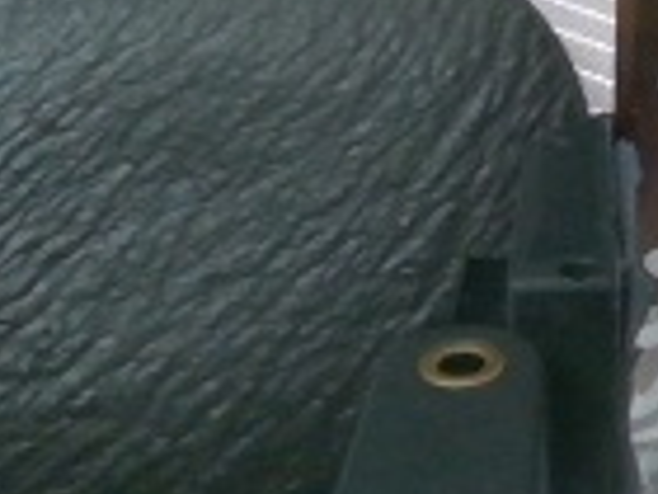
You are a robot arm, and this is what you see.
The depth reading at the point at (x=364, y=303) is 23.9cm.
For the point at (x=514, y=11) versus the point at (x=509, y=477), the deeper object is the point at (x=514, y=11).
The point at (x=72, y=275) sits 26.0cm from the camera.
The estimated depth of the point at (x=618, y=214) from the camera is 8.0cm.
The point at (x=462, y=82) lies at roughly 27.0cm from the camera.
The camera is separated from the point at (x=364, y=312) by 23.7cm.
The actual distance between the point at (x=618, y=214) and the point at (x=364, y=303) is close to 16.0cm.
